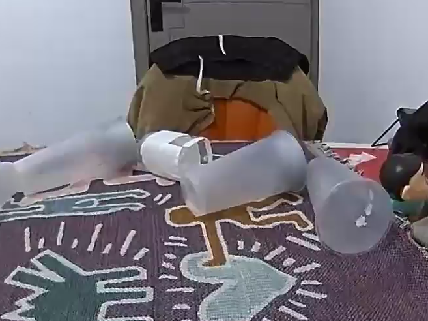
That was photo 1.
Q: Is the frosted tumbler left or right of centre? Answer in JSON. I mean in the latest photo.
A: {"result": "left"}
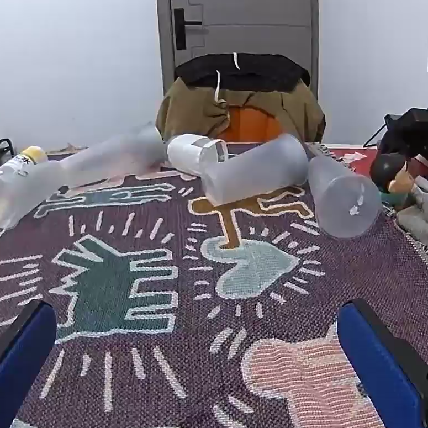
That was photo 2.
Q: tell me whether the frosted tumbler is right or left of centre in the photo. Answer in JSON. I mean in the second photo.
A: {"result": "left"}
